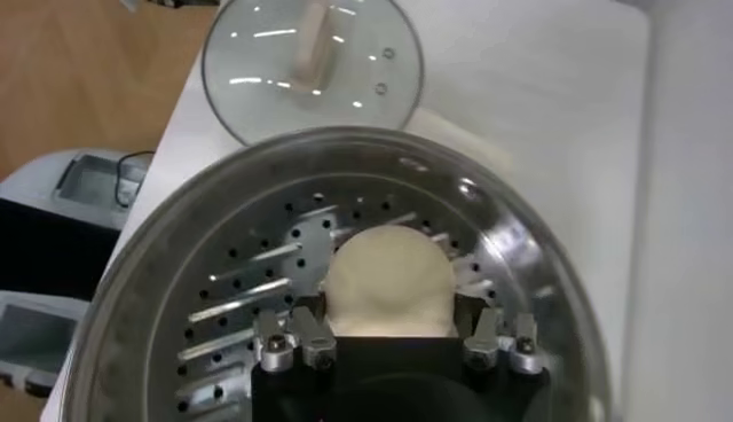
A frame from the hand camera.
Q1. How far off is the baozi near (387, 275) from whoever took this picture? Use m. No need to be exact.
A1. 0.21

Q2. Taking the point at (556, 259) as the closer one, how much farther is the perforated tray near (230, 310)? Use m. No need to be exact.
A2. 0.05

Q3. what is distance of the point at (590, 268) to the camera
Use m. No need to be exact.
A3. 0.46

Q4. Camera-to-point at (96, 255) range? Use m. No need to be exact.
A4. 0.83

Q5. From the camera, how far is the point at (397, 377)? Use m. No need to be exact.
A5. 0.14

